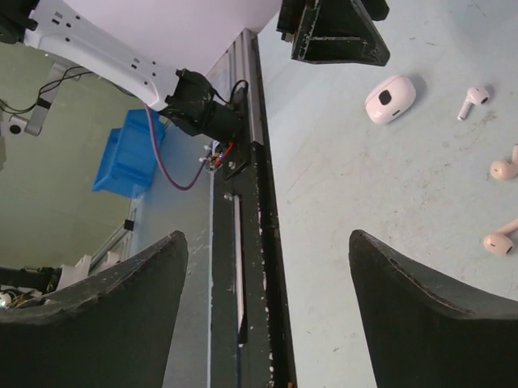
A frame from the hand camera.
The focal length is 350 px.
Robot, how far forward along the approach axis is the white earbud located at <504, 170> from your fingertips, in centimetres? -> Around 10.0 cm forward.
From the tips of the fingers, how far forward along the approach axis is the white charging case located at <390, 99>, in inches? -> About 8.8 in, forward only.
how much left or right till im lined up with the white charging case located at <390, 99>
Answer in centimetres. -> Looks like 12.8 cm to the right.
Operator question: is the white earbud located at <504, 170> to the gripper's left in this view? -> no
